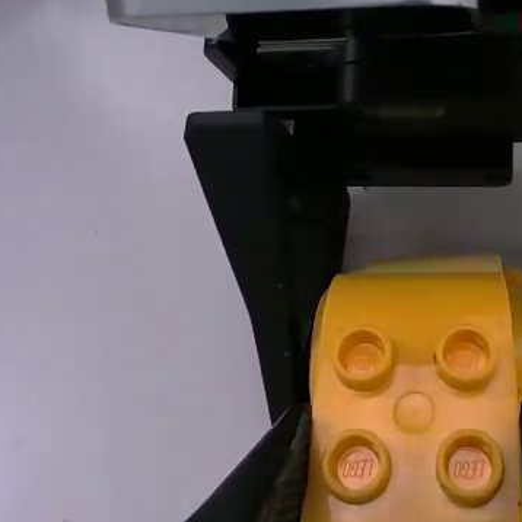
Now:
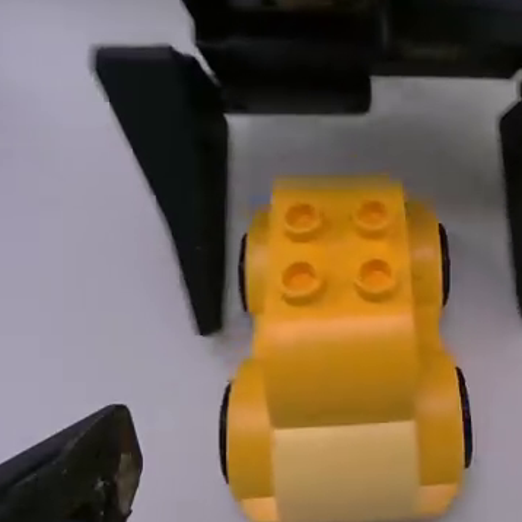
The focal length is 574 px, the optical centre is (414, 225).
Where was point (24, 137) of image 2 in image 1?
[96, 165]
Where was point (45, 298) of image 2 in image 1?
[93, 352]
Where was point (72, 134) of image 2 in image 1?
[143, 164]
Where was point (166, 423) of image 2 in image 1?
out of view
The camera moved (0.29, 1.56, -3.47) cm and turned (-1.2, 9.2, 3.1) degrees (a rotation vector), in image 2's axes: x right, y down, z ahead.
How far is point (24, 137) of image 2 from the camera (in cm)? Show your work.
Same point in image 1: (96, 165)
Lens distortion: too large to triangulate
Estimated depth ≈ 22.2 cm
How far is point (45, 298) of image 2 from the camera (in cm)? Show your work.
Same point in image 1: (93, 352)
Lens distortion: small
Without the rotation = (93, 352) rotated by (1.2, -9.2, -3.1) degrees = (-31, 375)
Shift in y = 375 − 298 = 77 px
Pixels from centre = 375 − 225 = 150 px
Depth = (focal length × move down − pixels from centre × move ahead) ÷ shift = (574 × 1.56 − 150 × (-3.47)) ÷ 77 = (895.44 − (-520.5)) ÷ 77 = 1415.94 ÷ 77 = 18.4 cm
